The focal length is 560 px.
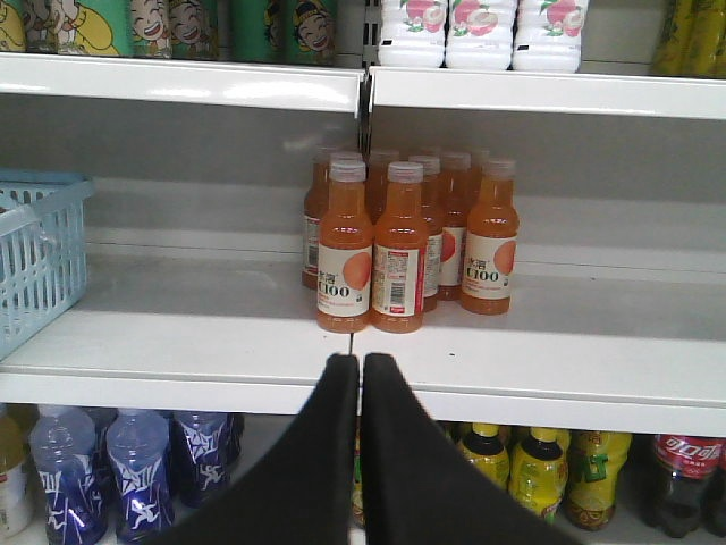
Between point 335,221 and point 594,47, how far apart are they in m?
0.45

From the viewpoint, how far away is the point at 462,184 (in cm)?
73.0

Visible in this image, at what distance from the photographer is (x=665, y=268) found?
87.2cm

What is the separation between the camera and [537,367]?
0.60 metres

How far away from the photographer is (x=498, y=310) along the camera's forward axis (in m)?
0.73

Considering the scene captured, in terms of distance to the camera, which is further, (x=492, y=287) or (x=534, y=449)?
(x=492, y=287)

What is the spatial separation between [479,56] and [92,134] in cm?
58.4

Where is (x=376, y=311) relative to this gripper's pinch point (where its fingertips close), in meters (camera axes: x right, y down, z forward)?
(0.018, 0.037, 0.547)

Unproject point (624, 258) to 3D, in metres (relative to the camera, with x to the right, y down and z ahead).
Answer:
(0.405, 0.004, 0.873)

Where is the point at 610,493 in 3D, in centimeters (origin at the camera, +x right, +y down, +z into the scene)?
(33.4, 31.8, 76.0)

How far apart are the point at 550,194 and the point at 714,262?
274mm

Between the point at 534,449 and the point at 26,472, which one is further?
the point at 26,472

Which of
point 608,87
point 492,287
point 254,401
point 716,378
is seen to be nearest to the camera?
point 608,87

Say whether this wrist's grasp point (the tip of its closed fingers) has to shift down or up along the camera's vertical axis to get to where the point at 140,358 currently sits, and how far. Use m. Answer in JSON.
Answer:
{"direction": "down", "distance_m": 0.077}

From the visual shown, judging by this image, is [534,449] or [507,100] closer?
[507,100]

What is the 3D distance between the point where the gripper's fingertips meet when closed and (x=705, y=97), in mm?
459

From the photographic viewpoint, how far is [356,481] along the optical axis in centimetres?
56.7

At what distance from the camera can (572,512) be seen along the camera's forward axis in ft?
2.54

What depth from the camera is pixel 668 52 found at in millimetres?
726

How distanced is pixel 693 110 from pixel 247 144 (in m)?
0.57

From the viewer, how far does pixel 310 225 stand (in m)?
0.75

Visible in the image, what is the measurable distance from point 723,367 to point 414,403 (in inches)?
26.16

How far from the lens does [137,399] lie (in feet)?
1.83

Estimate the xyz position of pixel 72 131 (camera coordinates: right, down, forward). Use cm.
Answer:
(-41.9, -18.1, 82.8)

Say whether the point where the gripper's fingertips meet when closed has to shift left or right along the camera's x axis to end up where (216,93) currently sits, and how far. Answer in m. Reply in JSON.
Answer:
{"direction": "left", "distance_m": 0.118}

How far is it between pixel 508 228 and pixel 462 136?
0.20 meters

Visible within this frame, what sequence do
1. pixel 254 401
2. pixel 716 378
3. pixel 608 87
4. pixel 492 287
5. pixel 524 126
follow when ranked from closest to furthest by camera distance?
pixel 608 87 → pixel 254 401 → pixel 716 378 → pixel 492 287 → pixel 524 126
